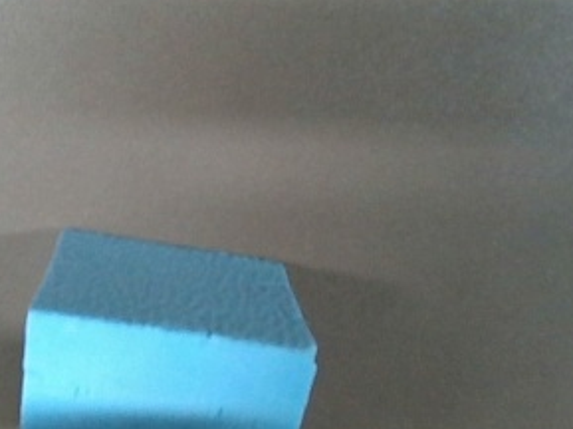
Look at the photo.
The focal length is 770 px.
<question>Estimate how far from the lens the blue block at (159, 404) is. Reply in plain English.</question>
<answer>The distance between the lens and the blue block at (159, 404) is 14.4 cm.</answer>
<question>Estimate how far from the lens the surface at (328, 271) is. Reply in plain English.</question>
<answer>The distance between the lens and the surface at (328, 271) is 20.8 cm.</answer>
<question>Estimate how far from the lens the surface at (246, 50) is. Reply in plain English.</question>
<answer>The distance between the lens and the surface at (246, 50) is 19.0 cm.</answer>
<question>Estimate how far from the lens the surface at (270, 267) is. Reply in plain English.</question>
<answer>The distance between the lens and the surface at (270, 267) is 19.9 cm.</answer>
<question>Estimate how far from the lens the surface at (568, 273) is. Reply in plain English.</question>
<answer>The distance between the lens and the surface at (568, 273) is 21.8 cm.</answer>
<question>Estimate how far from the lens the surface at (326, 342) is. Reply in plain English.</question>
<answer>The distance between the lens and the surface at (326, 342) is 21.3 cm.</answer>
